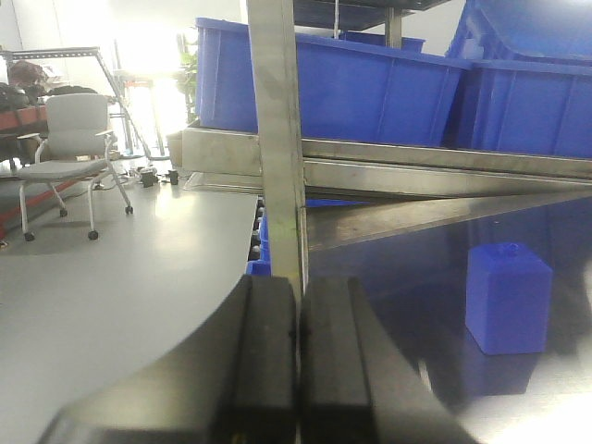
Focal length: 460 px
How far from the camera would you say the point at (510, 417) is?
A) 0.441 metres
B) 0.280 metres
B)
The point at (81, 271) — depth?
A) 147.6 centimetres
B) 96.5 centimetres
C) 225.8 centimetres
C)
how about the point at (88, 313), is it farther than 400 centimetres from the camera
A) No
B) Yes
A)
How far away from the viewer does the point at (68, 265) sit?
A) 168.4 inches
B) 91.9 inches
B)
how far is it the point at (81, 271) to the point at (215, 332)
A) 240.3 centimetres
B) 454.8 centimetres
A)
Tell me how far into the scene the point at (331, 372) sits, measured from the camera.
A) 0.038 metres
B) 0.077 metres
B)
